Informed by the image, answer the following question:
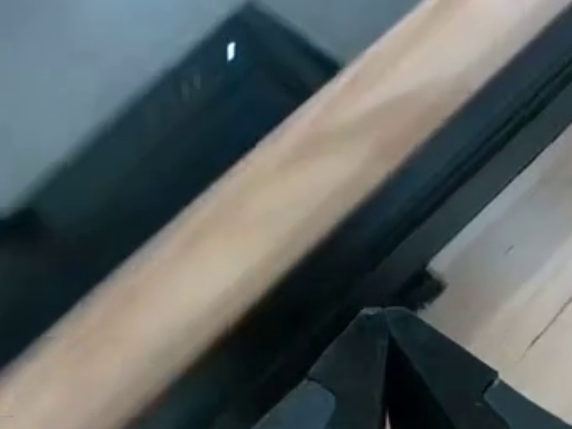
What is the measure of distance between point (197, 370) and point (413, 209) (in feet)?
0.18

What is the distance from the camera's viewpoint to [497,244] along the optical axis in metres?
0.13

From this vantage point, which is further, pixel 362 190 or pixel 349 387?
pixel 362 190

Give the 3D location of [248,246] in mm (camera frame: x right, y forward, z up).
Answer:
(-7, 114, -7)

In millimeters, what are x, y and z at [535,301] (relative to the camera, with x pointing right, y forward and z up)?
(64, 133, -22)

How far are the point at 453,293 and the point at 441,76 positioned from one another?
0.05 m

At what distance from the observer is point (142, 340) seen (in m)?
0.11

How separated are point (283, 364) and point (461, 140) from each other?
6.1 cm

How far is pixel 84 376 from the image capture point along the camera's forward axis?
11.4cm

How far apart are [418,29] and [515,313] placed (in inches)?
2.88

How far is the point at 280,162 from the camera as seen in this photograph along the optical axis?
11.7 cm

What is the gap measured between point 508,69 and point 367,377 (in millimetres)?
80

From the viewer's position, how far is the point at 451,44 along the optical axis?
119mm

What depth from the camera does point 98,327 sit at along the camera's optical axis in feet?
0.38

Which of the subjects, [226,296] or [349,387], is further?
[226,296]

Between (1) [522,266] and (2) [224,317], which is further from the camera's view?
(1) [522,266]

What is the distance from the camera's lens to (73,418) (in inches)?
4.41

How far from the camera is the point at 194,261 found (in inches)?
4.54

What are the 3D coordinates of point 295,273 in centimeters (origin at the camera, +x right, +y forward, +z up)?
(0.2, 11.2, -1.2)

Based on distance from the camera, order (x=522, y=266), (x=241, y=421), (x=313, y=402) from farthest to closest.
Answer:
(x=522, y=266) > (x=241, y=421) > (x=313, y=402)

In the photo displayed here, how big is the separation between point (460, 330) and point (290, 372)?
0.05 meters

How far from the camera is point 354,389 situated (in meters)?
0.07

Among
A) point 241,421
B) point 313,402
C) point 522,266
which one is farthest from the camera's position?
point 522,266
